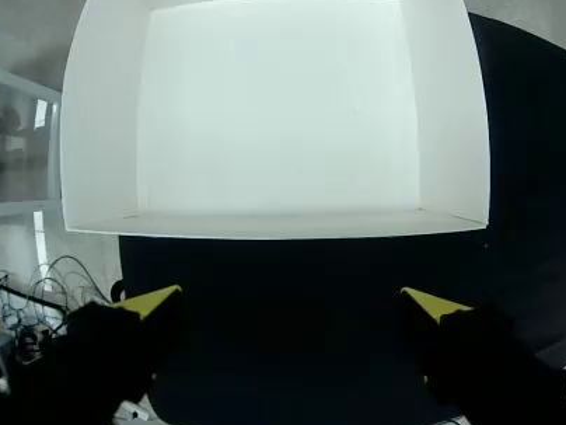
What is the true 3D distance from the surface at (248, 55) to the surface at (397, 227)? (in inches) They're about 10.7 inches apart.
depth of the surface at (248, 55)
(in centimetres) The camera is 33.3 centimetres from the surface at (248, 55).
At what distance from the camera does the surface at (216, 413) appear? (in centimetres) About 38.9 centimetres.
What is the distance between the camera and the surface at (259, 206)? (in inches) Its depth is about 13.8 inches.
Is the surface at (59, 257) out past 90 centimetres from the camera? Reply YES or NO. YES.
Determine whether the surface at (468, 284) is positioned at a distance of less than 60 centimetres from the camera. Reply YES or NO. YES.
